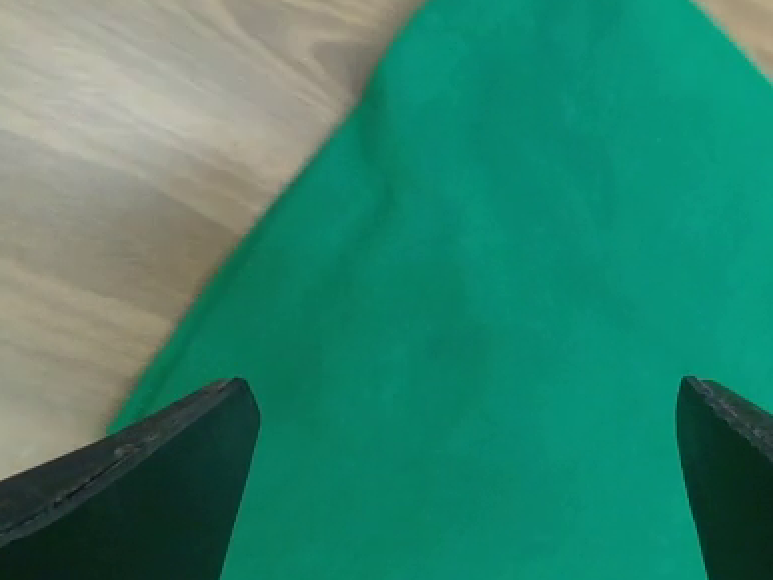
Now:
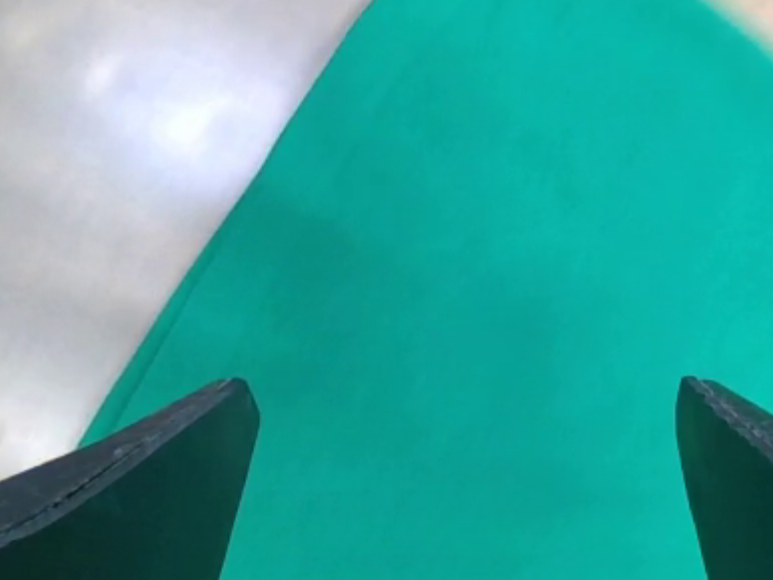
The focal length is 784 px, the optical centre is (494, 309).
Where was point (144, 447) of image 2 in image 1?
on the gripper
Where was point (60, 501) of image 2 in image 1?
on the gripper
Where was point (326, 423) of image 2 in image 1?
[294, 268]
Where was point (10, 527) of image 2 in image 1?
on the gripper
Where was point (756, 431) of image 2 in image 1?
on the gripper
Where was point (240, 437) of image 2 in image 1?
on the gripper
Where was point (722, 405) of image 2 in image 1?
on the gripper
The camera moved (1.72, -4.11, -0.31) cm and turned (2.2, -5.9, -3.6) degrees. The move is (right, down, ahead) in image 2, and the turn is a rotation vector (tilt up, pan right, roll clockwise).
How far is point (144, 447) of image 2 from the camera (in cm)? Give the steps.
Same point in image 1: it moves with the camera, so can't triangulate
Depth by eye ≈ 10.7 cm
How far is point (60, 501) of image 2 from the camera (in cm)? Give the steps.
Same point in image 1: it moves with the camera, so can't triangulate
Depth by eye ≈ 8.8 cm
